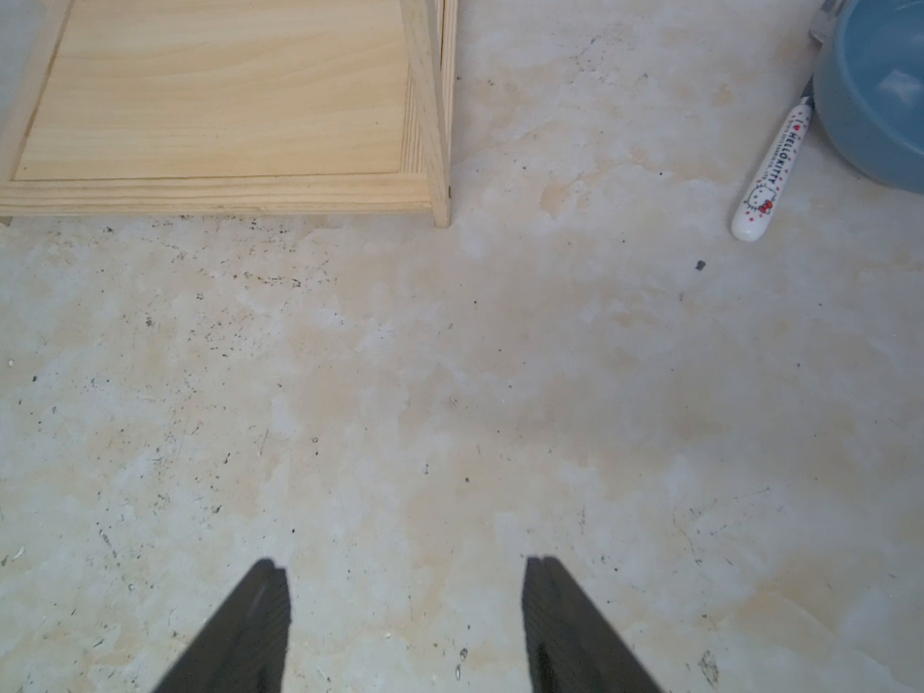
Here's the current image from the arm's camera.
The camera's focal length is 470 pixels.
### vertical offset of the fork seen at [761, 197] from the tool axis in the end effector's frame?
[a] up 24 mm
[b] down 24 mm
[a]

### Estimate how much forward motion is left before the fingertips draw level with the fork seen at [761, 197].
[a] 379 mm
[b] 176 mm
[b]

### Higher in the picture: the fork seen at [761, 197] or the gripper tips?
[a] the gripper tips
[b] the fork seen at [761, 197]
[b]

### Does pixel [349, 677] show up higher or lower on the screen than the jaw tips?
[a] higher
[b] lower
[b]

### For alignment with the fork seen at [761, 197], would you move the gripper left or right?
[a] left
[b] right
[b]

